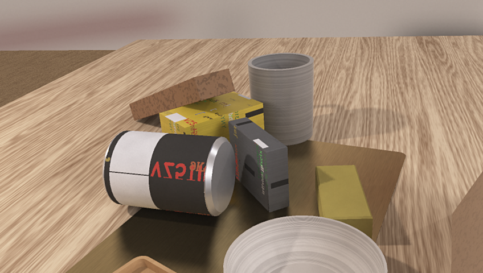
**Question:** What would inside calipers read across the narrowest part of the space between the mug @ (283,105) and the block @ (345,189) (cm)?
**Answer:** 10.7

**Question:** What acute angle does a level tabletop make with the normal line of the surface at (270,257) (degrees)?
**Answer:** 52

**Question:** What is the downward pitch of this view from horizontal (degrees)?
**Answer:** 24

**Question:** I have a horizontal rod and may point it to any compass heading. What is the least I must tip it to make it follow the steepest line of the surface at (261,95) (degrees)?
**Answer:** 89

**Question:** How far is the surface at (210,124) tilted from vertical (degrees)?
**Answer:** 0

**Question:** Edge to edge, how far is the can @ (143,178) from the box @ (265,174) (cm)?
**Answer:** 1.0

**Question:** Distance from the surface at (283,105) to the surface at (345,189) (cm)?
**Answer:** 16.2

